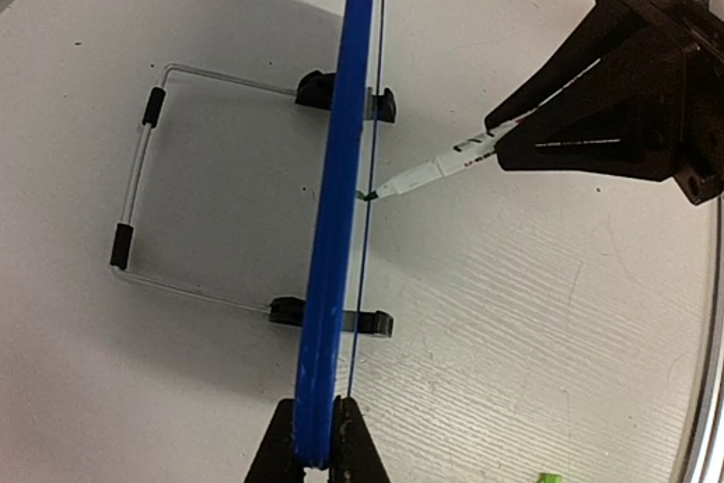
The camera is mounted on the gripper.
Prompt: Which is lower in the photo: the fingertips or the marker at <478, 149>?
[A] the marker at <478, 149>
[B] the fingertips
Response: B

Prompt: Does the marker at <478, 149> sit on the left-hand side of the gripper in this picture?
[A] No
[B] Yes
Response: A

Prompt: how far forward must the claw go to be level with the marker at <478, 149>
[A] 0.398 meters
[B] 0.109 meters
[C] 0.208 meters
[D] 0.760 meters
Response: B

